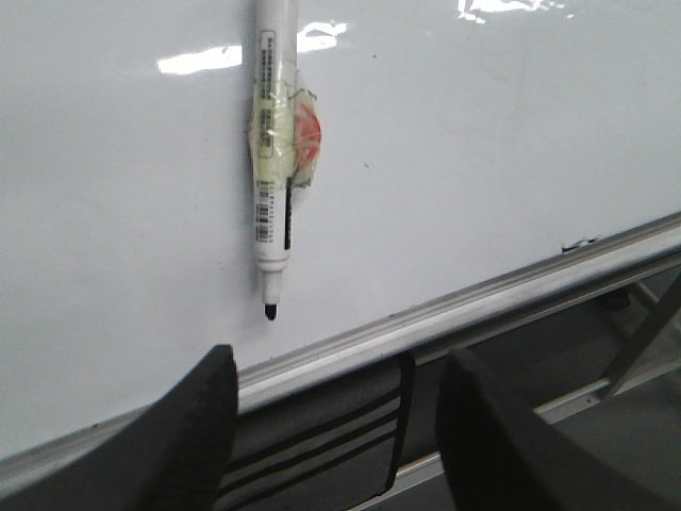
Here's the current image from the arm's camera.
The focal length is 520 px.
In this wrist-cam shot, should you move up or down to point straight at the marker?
up
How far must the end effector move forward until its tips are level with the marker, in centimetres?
9.9 cm
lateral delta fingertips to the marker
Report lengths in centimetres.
2.4 cm to the left
